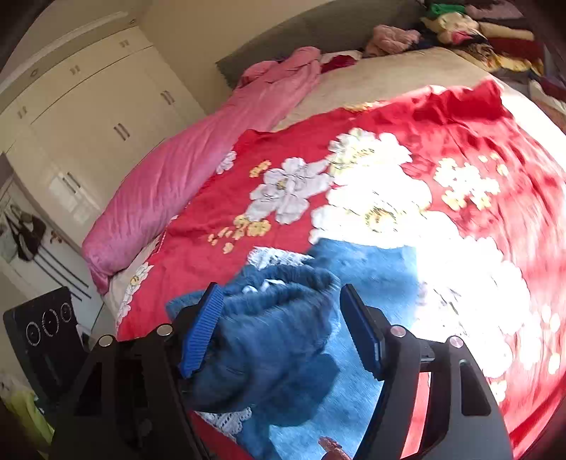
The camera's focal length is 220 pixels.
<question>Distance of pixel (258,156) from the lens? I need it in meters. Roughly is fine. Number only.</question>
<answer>0.55</answer>
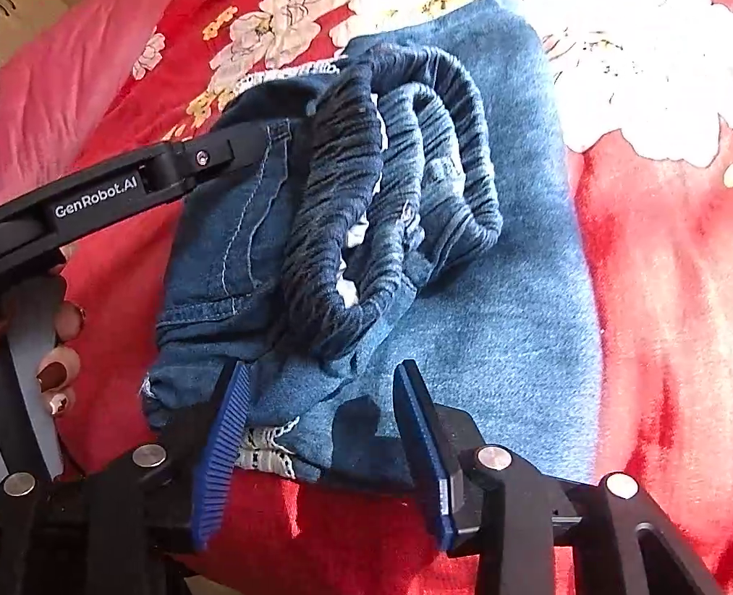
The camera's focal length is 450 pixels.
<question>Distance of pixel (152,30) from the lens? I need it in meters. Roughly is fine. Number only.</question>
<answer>0.58</answer>
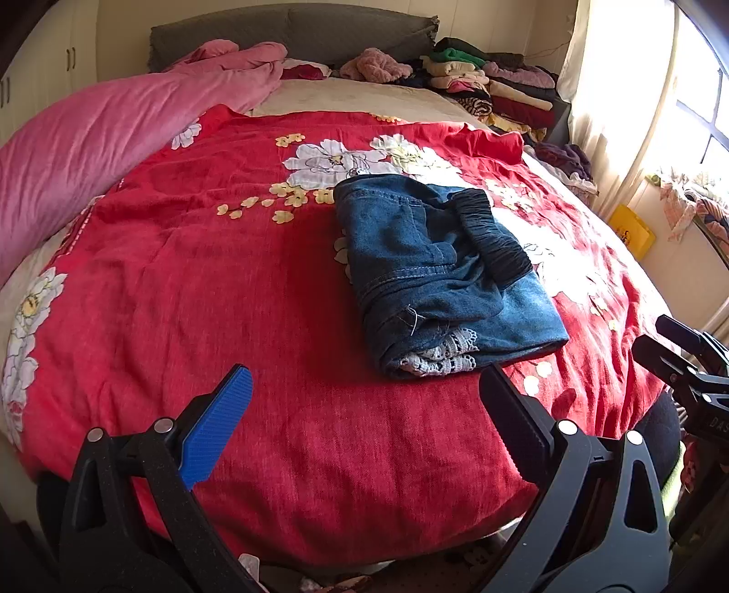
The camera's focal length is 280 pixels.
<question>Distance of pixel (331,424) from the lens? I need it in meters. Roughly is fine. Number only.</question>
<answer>0.16</answer>
